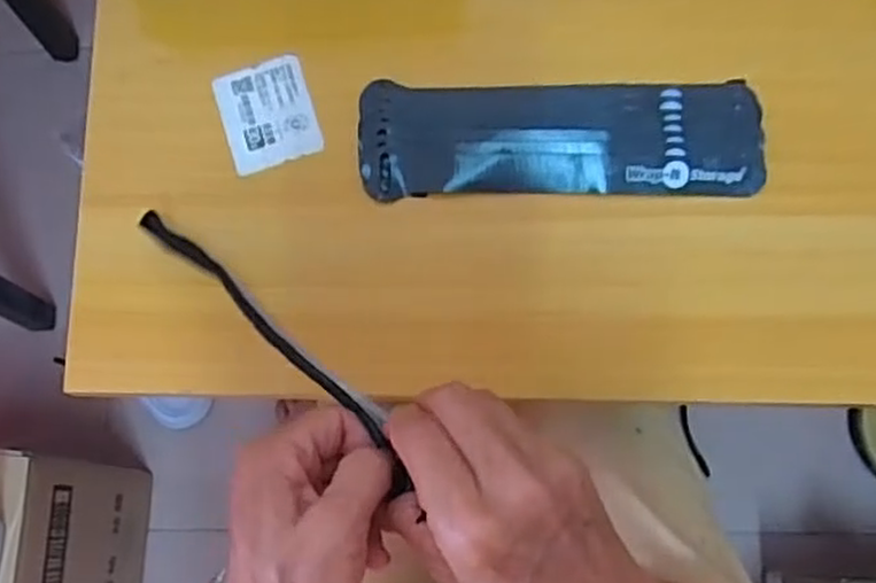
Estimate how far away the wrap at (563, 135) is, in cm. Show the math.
Edges: (358, 141), (764, 141)
True size ≈ 20.9 cm
Size in the image = 764 - 358 = 406 px
Focal length ≈ 800 px
Distance from the camera = focal length · true size / size in the image = 800 · 20.9 / 406 = 41.2 cm
